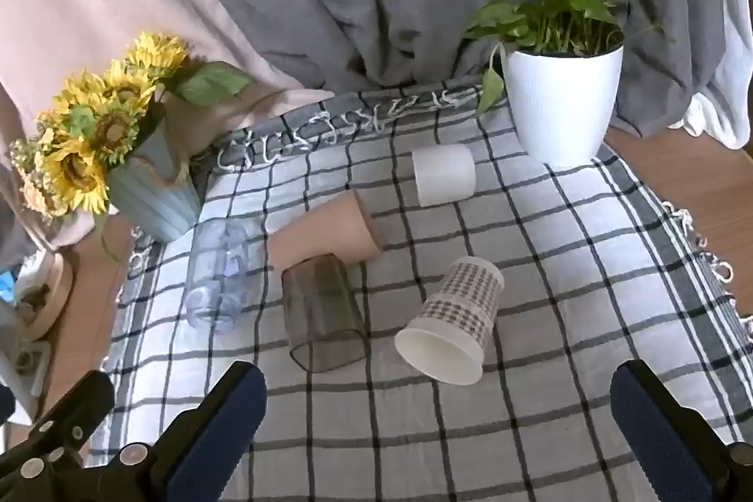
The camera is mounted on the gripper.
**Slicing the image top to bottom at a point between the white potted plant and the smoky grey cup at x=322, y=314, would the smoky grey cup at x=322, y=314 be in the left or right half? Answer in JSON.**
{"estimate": "left"}

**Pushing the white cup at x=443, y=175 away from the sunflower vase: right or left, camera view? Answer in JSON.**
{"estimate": "right"}

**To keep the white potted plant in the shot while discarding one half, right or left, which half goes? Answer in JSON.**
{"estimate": "left"}

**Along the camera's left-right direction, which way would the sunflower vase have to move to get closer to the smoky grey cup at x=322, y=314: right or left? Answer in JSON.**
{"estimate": "right"}

